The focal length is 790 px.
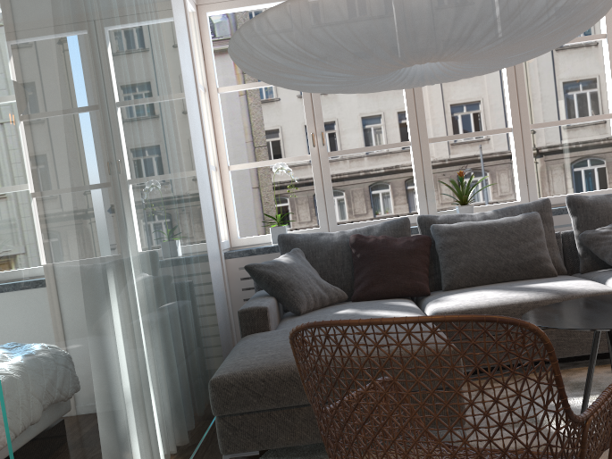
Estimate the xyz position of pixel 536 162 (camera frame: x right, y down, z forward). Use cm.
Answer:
(1561, -454, 5378)

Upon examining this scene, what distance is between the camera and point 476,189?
57.7m

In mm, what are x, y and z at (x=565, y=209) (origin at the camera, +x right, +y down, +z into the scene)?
(1661, -127, 5069)

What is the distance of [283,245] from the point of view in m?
4.86

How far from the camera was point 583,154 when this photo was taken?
52.4 metres

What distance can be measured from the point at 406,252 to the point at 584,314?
5.95 feet

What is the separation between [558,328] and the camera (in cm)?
267

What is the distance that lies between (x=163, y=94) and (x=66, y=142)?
160 cm

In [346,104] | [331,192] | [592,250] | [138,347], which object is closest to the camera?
[138,347]

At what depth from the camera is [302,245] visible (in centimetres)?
482

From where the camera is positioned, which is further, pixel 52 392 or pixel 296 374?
pixel 296 374

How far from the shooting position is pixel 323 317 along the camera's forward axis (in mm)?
4040

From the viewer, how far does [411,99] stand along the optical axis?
213 inches

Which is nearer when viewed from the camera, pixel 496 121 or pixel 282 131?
pixel 496 121

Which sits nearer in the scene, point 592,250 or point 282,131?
point 592,250

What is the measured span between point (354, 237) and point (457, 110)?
181 feet

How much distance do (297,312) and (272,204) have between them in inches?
2288

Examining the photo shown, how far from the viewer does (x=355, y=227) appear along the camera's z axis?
543 centimetres

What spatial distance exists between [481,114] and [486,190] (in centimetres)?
546

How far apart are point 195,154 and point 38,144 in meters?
2.48

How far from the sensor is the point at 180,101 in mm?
4354

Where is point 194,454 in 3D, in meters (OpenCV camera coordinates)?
(-0.49, 0.98, 3.39)

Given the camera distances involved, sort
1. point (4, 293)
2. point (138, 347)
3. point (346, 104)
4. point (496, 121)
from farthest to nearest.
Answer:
point (346, 104) > point (496, 121) > point (138, 347) > point (4, 293)
